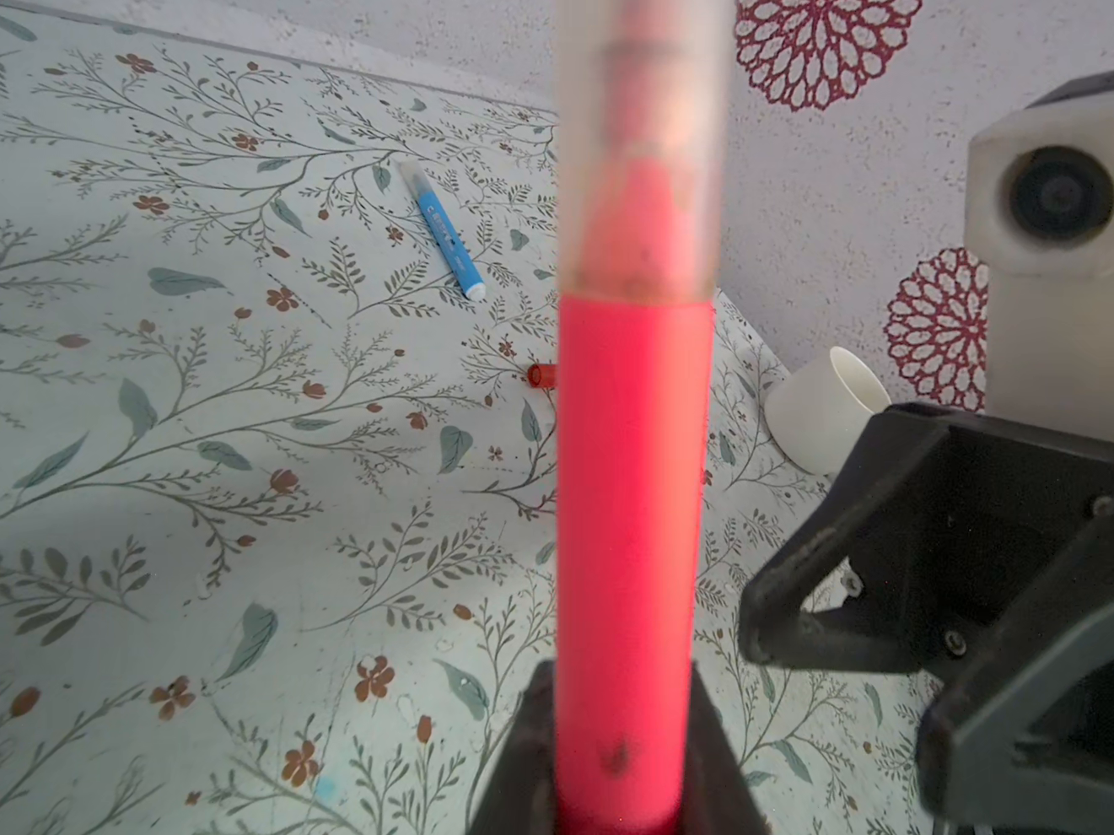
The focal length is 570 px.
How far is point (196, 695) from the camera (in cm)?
20.5
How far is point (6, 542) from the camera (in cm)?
20.0
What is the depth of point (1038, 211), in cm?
12.9
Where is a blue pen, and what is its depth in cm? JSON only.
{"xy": [411, 172], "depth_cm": 45.9}
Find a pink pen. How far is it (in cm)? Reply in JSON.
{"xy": [619, 183], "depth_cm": 5.0}
